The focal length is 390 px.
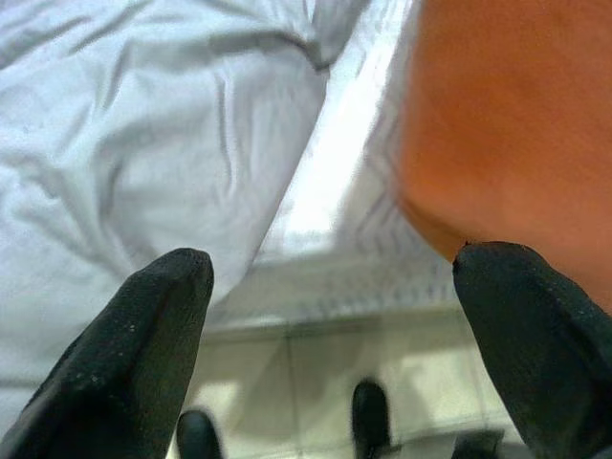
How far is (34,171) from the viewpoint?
0.635 feet

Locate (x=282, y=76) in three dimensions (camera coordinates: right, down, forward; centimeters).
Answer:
(-1.8, -10.5, 26.5)

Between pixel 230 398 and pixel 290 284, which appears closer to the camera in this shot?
pixel 290 284

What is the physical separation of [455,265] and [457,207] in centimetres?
6.6

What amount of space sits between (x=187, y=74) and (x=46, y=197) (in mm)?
104

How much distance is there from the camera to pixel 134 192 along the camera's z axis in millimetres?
211

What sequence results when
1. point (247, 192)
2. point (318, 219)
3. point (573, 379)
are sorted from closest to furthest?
point (573, 379) < point (247, 192) < point (318, 219)

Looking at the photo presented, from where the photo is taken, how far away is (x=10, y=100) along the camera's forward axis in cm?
21.2

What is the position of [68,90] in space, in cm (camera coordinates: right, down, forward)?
(-13.4, -7.7, 21.2)

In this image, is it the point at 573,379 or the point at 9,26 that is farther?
the point at 9,26

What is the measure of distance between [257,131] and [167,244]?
0.09 metres

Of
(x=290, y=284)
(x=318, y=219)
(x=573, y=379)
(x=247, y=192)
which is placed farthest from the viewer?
(x=290, y=284)

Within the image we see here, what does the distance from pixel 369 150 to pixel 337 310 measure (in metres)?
0.21

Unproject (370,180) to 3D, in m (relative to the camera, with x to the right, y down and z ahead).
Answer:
(0.050, -0.039, 0.314)

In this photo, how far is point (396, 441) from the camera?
679 mm

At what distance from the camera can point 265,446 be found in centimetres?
62.8

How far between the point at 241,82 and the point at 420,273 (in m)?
0.26

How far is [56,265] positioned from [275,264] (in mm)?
146

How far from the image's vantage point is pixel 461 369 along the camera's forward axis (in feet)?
2.48

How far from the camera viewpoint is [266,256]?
0.28m

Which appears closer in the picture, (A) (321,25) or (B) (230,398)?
(A) (321,25)

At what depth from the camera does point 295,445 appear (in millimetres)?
639

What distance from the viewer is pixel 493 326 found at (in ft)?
0.27
